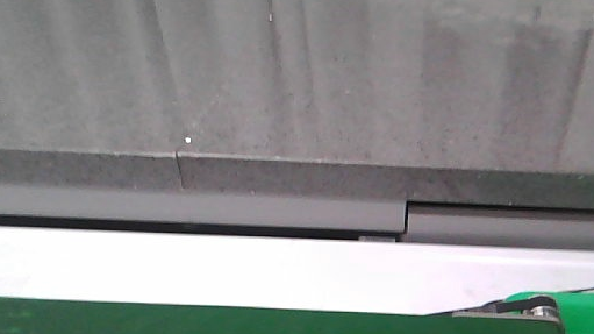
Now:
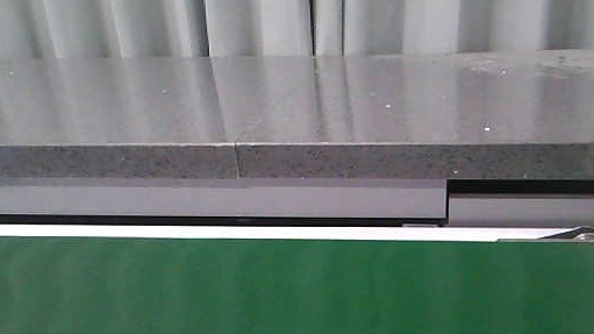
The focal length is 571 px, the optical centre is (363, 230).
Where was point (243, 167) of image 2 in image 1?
[186, 178]
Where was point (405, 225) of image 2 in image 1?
[360, 238]
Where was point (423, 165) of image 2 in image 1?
[382, 185]
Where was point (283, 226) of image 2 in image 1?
[232, 231]
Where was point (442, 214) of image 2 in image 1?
[400, 228]
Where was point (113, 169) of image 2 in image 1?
[40, 174]
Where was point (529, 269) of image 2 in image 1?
out of view
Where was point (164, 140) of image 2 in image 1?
[96, 144]
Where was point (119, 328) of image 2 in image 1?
out of view
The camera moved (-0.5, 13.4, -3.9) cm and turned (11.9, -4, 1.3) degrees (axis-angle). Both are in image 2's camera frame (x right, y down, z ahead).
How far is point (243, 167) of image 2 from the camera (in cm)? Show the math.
In image 1: (186, 178)
Lens distortion: small
Without the rotation = (186, 178) rotated by (-11.9, 4, -1.3) degrees = (229, 300)
Disparity in y = 300 - 167 = 133 px
Pixels from centre = 300 - 230 = 70 px
Depth = (focal length * move down - pixels from centre * move ahead) / disparity = (571 * 13.4 - 70 * (-3.9)) / 133 = (7651.4 - (-273)) / 133 = 7924.4 / 133 = 59.6 cm
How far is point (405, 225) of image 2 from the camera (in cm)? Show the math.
In image 1: (360, 238)
Lens distortion: small
Without the rotation = (360, 238) rotated by (-11.9, 4, -1.3) degrees = (402, 359)
Disparity in y = 359 - 225 = 134 px
Pixels from centre = 359 - 230 = 129 px
Depth = (focal length * move down - pixels from centre * move ahead) / disparity = (571 * 13.4 - 129 * (-3.9)) / 134 = (7651.4 - (-503.1)) / 134 = 8154.5 / 134 = 60.9 cm
